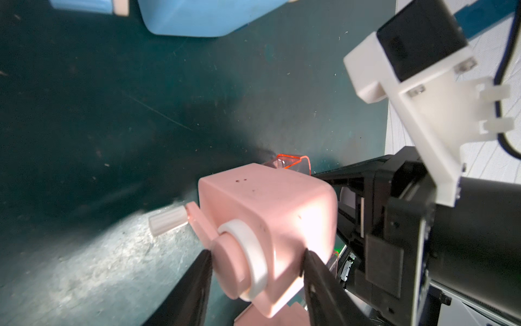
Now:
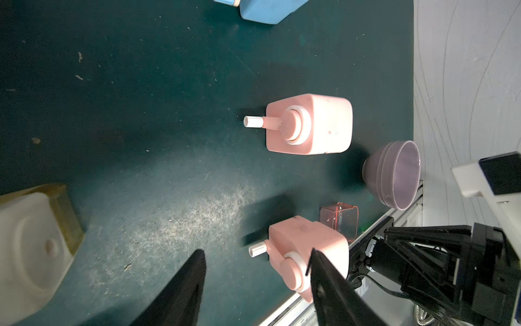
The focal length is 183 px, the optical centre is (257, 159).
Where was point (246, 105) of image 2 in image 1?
[179, 184]
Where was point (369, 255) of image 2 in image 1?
[345, 279]
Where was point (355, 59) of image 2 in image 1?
[336, 67]
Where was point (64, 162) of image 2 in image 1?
out of view
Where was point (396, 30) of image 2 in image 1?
[379, 20]
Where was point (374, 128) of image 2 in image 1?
[352, 143]
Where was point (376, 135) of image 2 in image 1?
[354, 150]
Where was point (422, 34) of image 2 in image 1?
hidden
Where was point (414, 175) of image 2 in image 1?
hidden
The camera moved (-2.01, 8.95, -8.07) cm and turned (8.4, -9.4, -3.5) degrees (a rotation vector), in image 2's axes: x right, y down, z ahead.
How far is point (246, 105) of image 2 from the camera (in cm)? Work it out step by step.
Same point in image 1: (179, 184)
Lens distortion: small
With the camera's turn undone = (179, 184) rotated by (-8.4, 9.4, 3.5) degrees = (209, 206)
Disparity in y = 206 - 105 = 101 px
Pixels from centre = 206 - 159 = 47 px
Depth = (focal length * move down - pixels from centre * move ahead) / disparity = (183 * 8.95 - 47 * (-8.07)) / 101 = (1637.85 - (-379.29)) / 101 = 2017.14 / 101 = 20.0 cm
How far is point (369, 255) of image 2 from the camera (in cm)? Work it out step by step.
Same point in image 1: (345, 279)
Lens distortion: small, but non-square pixels can throw off triangulation
Estimated depth ≈ 36.5 cm
